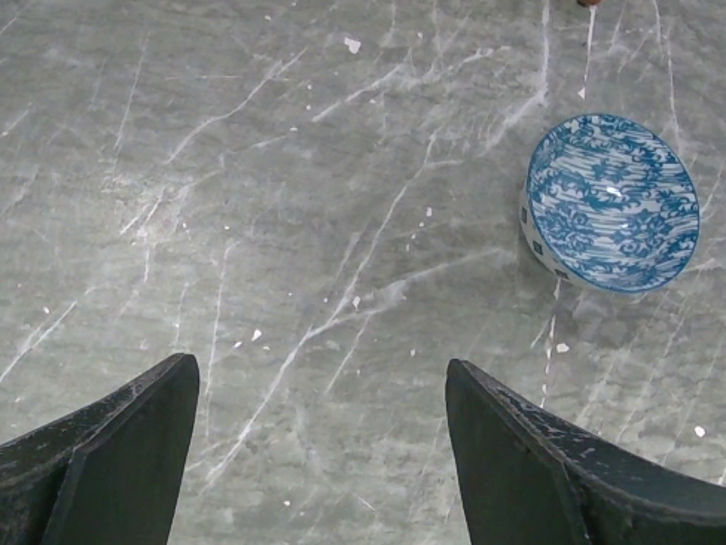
| the point at column 585, row 201 depth from viewpoint | 42 centimetres |
| the point at column 36, row 198 depth from viewpoint | 35 centimetres |
| the point at column 472, row 453 depth from viewpoint | 12 centimetres |
| the point at column 646, row 24 depth from viewpoint | 49 centimetres |
